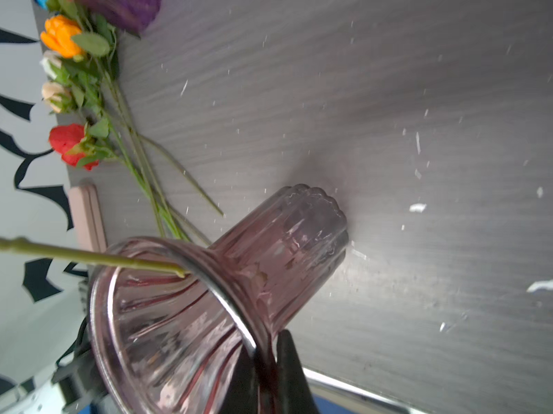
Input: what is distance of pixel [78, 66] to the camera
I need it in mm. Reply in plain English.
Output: Seen from the camera, pixel [78, 66] lies at a depth of 396 mm.
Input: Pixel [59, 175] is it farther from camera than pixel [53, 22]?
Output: yes
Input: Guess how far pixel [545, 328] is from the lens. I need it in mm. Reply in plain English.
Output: Relative to the camera, pixel [545, 328] sits at a depth of 198 mm.
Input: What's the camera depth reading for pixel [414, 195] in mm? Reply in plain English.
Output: Pixel [414, 195] appears at a camera distance of 226 mm.
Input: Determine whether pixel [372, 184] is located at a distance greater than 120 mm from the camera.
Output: yes
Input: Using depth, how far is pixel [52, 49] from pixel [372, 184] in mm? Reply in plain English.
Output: As the crow flies, pixel [52, 49] to pixel [372, 184] is 573 mm.
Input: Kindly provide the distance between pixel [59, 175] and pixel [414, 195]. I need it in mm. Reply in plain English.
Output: Measured in 3D, the distance from pixel [59, 175] to pixel [414, 195] is 767 mm.
